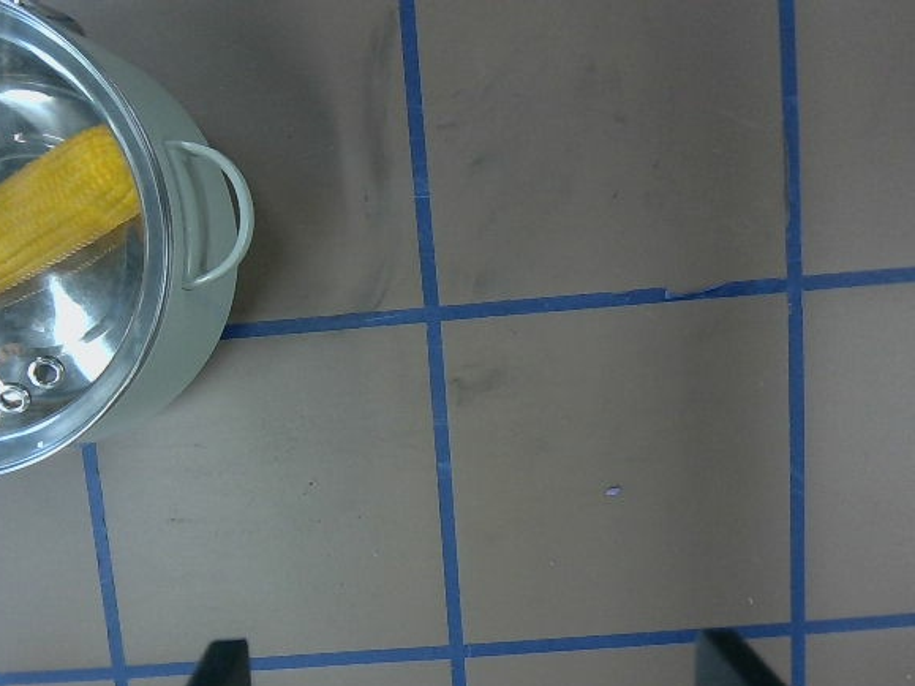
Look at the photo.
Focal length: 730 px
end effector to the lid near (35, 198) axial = 245 mm
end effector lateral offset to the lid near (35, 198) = Left 215 mm
